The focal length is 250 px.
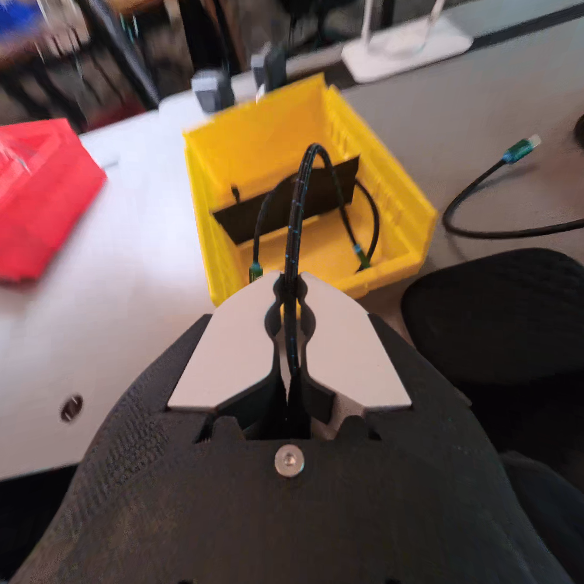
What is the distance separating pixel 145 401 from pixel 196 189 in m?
0.289

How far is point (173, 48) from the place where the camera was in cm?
260.3

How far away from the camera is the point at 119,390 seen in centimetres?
31.8

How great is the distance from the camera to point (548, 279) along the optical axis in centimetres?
24.9

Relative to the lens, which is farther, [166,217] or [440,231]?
[166,217]

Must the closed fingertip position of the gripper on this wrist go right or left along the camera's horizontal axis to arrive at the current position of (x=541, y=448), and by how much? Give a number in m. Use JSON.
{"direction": "right", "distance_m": 0.223}

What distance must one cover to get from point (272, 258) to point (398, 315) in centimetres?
18.1

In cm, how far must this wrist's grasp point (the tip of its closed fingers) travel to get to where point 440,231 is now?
27.0

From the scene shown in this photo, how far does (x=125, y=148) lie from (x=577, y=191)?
0.832m

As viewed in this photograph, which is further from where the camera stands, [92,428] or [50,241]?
[50,241]

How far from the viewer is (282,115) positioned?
36.0 centimetres

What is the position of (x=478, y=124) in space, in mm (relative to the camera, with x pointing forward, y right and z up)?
(387, 295, 264)

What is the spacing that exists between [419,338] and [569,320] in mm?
132

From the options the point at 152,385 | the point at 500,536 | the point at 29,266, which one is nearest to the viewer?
the point at 500,536

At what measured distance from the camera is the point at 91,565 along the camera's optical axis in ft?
0.123

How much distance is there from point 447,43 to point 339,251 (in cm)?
53.3

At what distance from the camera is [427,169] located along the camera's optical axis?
0.368 metres

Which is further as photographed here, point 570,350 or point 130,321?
point 130,321

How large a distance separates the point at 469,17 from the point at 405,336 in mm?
737

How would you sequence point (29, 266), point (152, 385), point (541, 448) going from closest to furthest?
1. point (152, 385)
2. point (541, 448)
3. point (29, 266)

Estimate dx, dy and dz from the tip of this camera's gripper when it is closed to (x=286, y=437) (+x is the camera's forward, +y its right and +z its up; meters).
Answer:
(0.115, -0.005, -0.163)

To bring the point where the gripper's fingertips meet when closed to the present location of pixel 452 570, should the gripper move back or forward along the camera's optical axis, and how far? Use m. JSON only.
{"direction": "back", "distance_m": 0.107}

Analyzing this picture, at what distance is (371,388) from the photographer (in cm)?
6.8

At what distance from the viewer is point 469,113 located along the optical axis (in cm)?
40.3

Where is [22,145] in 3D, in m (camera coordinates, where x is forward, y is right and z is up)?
(0.525, -0.576, 0.314)

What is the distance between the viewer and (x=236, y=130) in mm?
361

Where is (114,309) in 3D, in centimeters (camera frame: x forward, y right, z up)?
(37.9, -27.4, -2.7)
